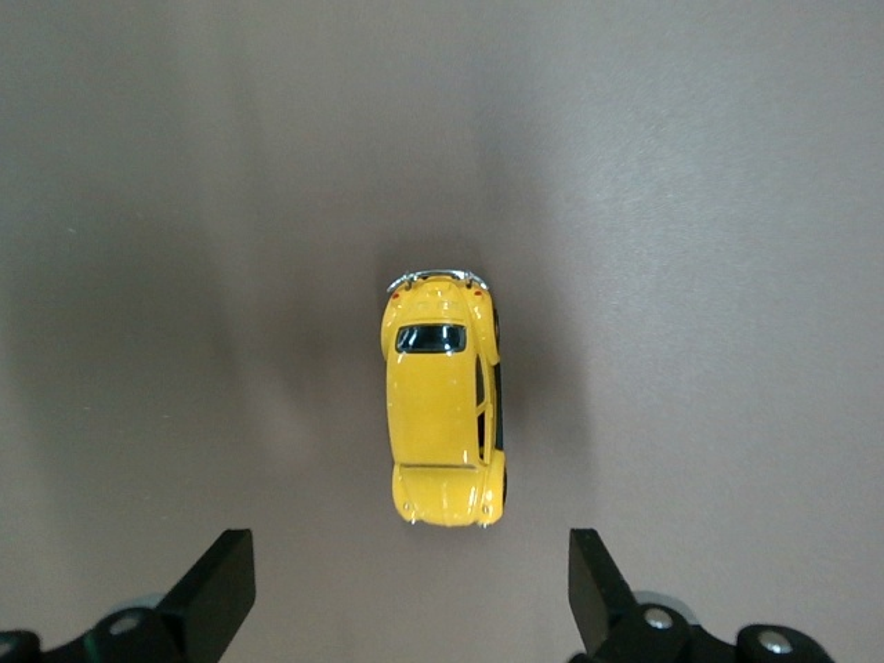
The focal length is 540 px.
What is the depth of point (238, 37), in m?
0.212
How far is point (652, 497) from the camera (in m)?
0.227
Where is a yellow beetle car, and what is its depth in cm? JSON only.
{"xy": [439, 337], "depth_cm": 19.6}
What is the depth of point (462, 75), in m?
0.202
